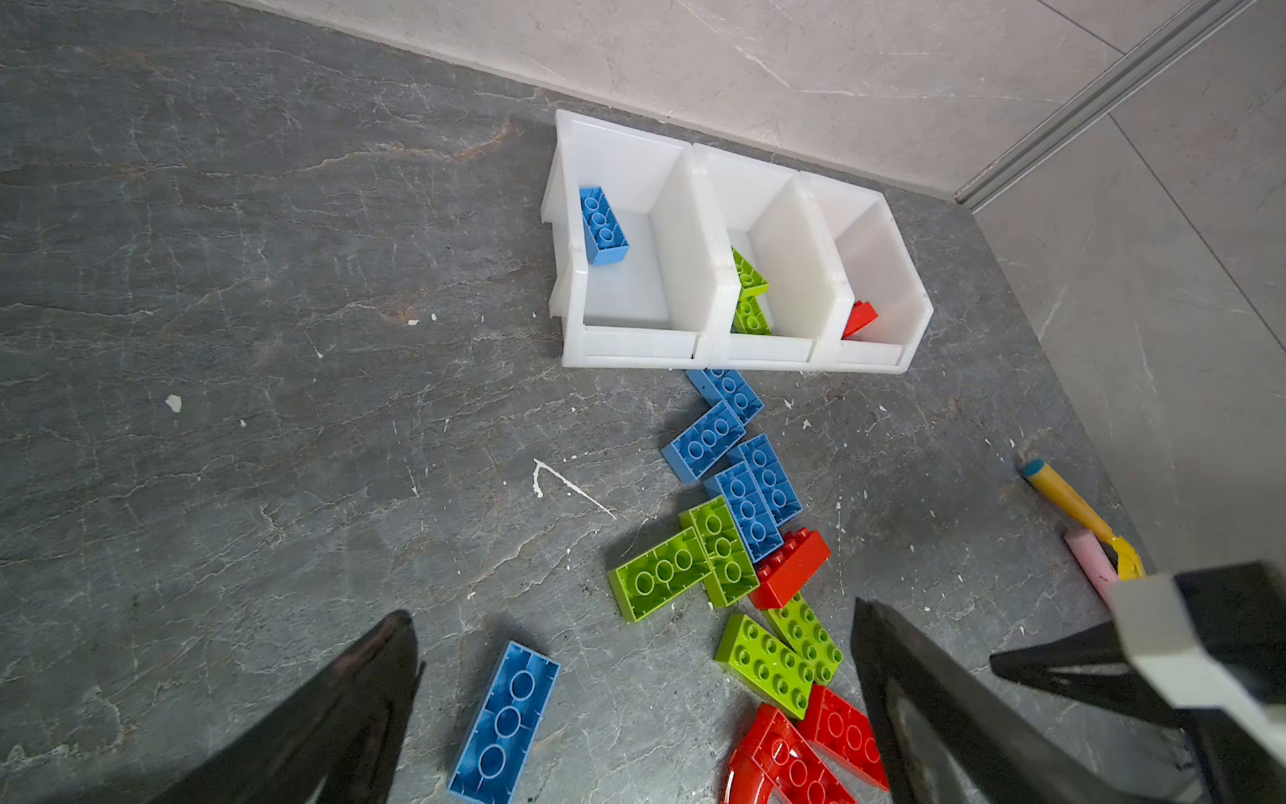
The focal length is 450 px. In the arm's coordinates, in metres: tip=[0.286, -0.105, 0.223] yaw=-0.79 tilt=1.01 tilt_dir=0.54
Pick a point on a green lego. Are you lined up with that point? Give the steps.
Green lego: pixel (765, 662)
Where the gripper would land if it went straight down: (516, 645)
Gap right in the picture ≈ 0.164 m
Gap up in the picture ≈ -0.012 m
Picture right, in the arm's axes = (cos(yaw), sin(yaw)) = (cos(-0.79), sin(-0.79)) = (0.704, -0.710)
Picture up, in the arm's axes = (-sin(yaw), cos(yaw)) = (0.710, 0.704)
Move = gap right × picture right + gap up × picture up = 0.164 × (0.704, -0.710) + (-0.012) × (0.710, 0.704) = (0.107, -0.125) m
New position = tip + move = (0.286, -0.105) + (0.107, -0.125) = (0.393, -0.230) m
Length of the move = √(0.107² + (-0.125)²) = 0.165 m
Lined up (within 0.02 m)? 0.165 ≥ 0.02, so no
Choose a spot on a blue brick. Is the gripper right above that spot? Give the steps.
Blue brick: pixel (752, 450)
Where the gripper would land if it went straight down: (516, 645)
Gap right in the picture ≈ 0.171 m
Gap up in the picture ≈ 0.127 m
Picture right, in the arm's axes = (cos(yaw), sin(yaw)) = (cos(-0.79), sin(-0.79)) = (0.704, -0.710)
Picture up, in the arm's axes = (-sin(yaw), cos(yaw)) = (0.710, 0.704)
Move = gap right × picture right + gap up × picture up = 0.171 × (0.704, -0.710) + 0.127 × (0.710, 0.704) = (0.211, -0.032) m
New position = tip + move = (0.286, -0.105) + (0.211, -0.032) = (0.497, -0.137) m
Length of the move = √(0.211² + (-0.032)²) = 0.213 m
Lined up (within 0.02 m)? 0.213 ≥ 0.02, so no
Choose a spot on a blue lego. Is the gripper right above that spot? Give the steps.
Blue lego: pixel (493, 755)
Where the gripper would land if it went straight down: (516, 645)
Gap right in the picture ≈ -0.006 m
Gap up in the picture ≈ -0.046 m
Picture right, in the arm's axes = (cos(yaw), sin(yaw)) = (cos(-0.79), sin(-0.79)) = (0.704, -0.710)
Picture up, in the arm's axes = (-sin(yaw), cos(yaw)) = (0.710, 0.704)
Move = gap right × picture right + gap up × picture up = -0.006 × (0.704, -0.710) + (-0.046) × (0.710, 0.704) = (-0.037, -0.028) m
New position = tip + move = (0.286, -0.105) + (-0.037, -0.028) = (0.249, -0.133) m
Length of the move = √((-0.037)² + (-0.028)²) = 0.046 m
Lined up (within 0.02 m)? 0.046 ≥ 0.02, so no
